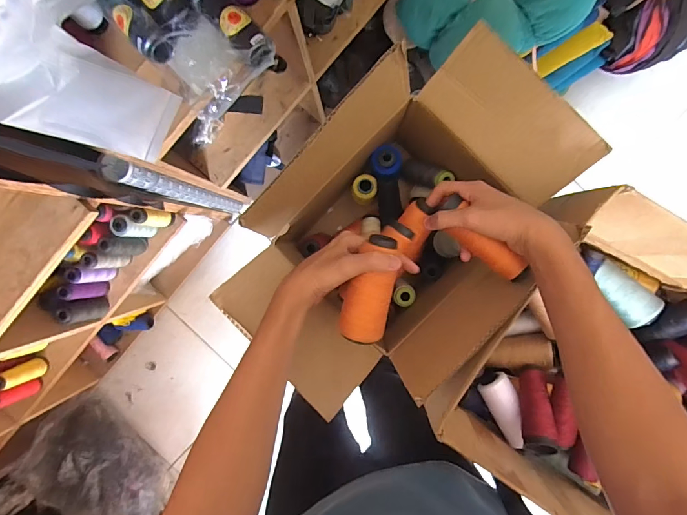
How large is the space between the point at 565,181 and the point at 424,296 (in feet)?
0.872

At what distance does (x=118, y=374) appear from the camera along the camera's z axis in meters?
1.234

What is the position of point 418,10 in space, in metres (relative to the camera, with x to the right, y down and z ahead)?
(0.153, -0.503, 0.763)

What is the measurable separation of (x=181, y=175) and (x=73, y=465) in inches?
37.08

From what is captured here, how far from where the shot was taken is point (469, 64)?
1.478ft

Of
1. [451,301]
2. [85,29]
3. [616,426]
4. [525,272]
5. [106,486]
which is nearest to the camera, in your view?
[616,426]

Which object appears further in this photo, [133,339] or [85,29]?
[133,339]

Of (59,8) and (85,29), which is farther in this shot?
(85,29)

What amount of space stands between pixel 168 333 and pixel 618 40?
1.522m

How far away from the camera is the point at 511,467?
48.0cm

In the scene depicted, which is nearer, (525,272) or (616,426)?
(616,426)

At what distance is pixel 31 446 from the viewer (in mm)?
1094

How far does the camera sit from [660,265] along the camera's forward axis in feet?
1.745

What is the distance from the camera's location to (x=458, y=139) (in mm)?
498

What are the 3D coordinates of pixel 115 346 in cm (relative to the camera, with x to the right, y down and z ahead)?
(-73.1, 28.4, 120.2)

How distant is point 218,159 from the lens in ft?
2.829

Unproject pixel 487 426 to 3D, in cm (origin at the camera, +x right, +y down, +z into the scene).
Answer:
(22.4, 26.3, 58.4)

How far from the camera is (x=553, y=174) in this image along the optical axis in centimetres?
45.4

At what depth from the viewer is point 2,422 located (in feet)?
2.910

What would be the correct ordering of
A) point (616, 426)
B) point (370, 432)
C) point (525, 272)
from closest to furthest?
point (616, 426)
point (525, 272)
point (370, 432)

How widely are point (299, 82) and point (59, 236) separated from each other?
564 millimetres

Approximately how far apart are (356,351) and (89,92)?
15.96 inches

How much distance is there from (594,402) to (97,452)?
1.299 meters
